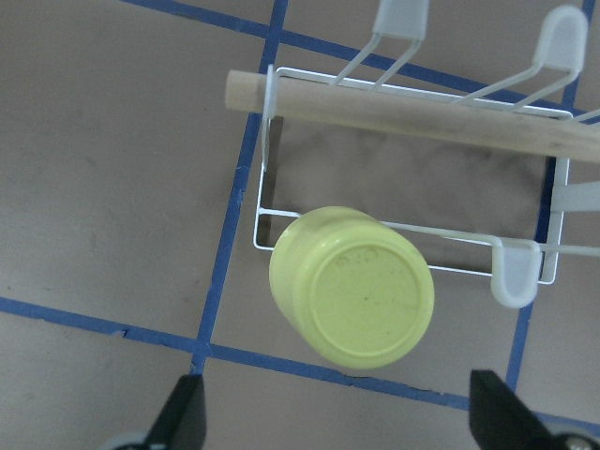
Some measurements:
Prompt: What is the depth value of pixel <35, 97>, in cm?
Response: 31.1

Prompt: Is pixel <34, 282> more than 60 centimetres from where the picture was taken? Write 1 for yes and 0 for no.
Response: 0

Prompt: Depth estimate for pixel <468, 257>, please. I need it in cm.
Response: 33.2

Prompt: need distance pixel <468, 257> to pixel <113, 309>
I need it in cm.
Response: 26.6

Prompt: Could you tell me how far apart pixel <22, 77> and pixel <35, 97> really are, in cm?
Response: 1.7

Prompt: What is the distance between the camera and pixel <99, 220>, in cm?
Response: 31.5

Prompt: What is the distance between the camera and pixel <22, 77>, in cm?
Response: 31.1

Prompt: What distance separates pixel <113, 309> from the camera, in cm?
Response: 31.7

